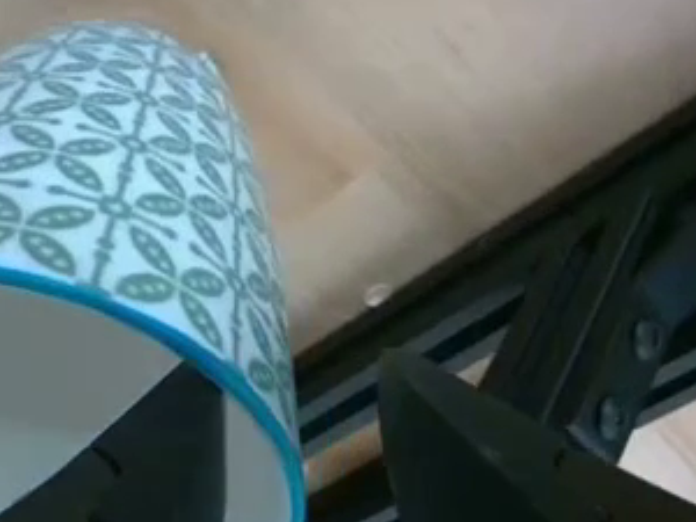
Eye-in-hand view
Let me know the depth of the patterned cup near (33, 277). (Unit: centimeters) No need to be exact. Leave out the unit.
8
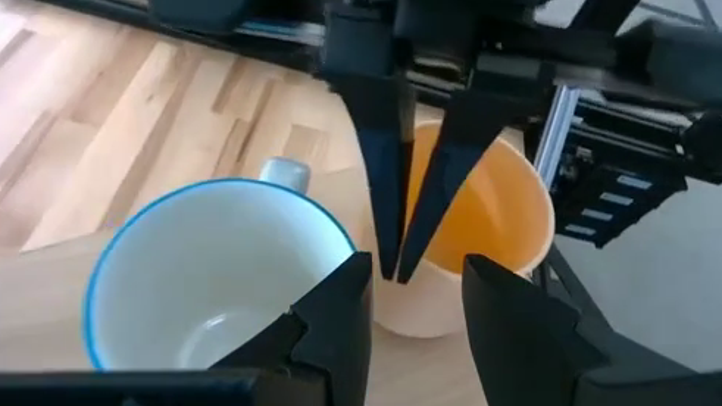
Let me know the depth of the orange mug near (481, 221). (Unit: centimeters) No need to be exact. Leave out the unit.
25
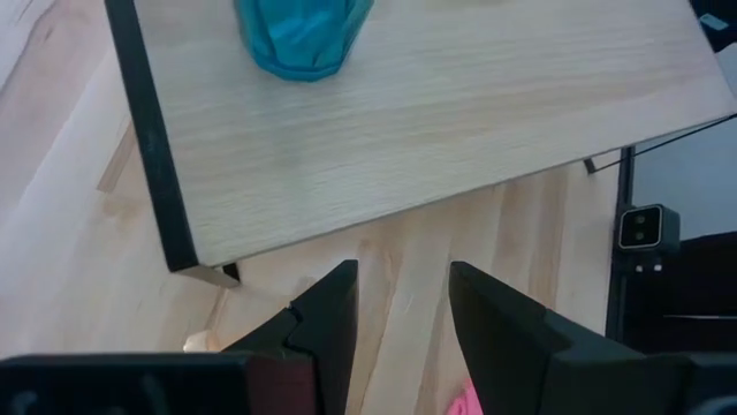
Let me know the depth of the tumbler near (302, 34). (Unit: centimeters) No need to be exact. Leave out the unit.
18
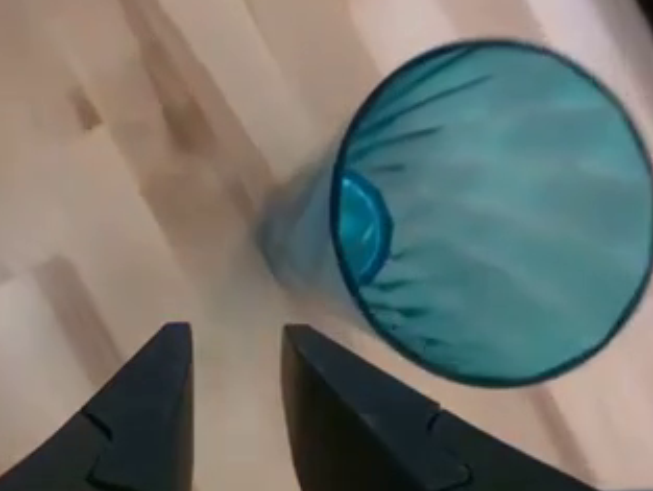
Let me know the depth of point (78, 3). (Unit: centimeters) No need to be exact. Leave out the unit.
31
